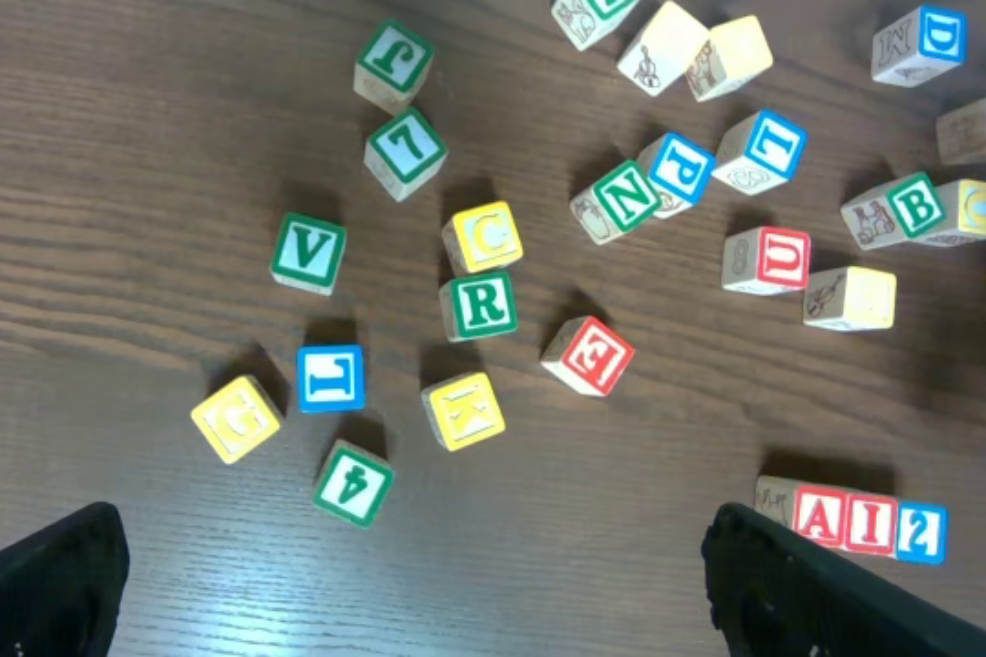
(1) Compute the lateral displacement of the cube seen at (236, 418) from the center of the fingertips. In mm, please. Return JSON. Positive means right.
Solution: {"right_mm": -79}
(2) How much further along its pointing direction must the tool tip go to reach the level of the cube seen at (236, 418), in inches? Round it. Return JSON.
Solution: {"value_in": 6}
